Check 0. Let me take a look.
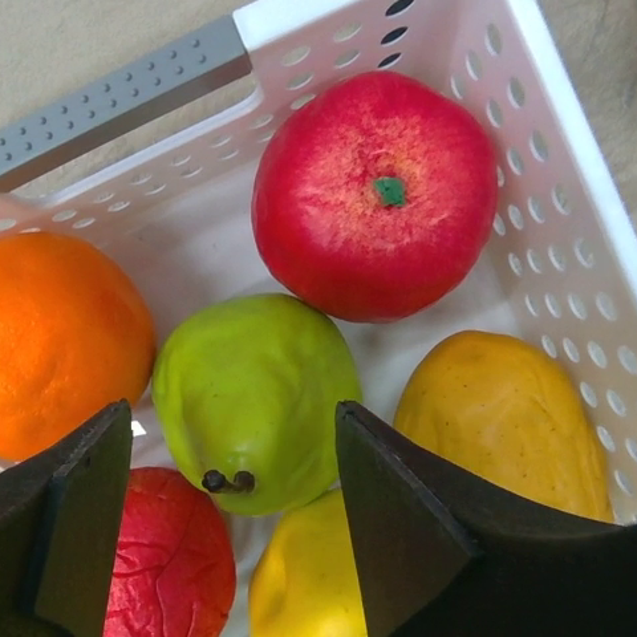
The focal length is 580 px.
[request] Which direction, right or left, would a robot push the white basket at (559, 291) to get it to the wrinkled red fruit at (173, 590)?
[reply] left
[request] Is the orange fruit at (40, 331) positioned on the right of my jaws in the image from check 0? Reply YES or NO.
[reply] NO
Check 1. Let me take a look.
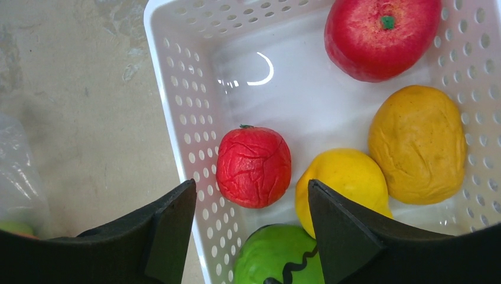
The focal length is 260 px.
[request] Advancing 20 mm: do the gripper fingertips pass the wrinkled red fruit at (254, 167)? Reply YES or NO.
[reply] NO
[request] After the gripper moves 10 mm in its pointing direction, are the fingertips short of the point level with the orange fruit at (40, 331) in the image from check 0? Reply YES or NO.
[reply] YES
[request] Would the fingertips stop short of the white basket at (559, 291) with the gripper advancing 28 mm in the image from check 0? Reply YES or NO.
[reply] YES
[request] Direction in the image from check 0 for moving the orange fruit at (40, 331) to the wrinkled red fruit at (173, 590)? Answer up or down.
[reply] down
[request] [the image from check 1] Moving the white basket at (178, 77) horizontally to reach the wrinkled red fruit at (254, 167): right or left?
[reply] right
